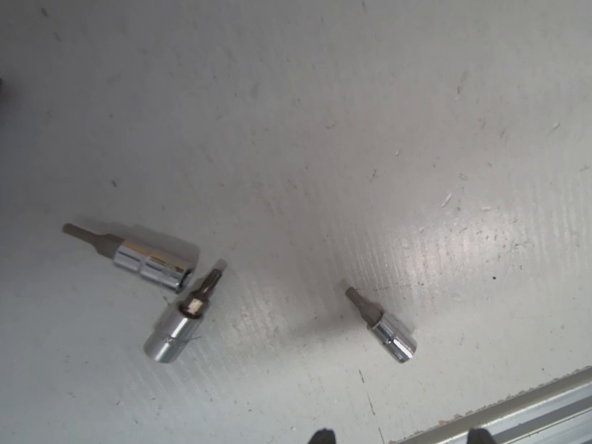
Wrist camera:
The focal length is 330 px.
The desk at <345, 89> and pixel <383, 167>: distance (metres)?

0.029 metres

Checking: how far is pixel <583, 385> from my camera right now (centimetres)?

13.5 centimetres

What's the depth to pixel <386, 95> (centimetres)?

11.6 centimetres

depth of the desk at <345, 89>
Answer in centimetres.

11.7 centimetres

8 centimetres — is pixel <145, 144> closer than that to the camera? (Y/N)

N

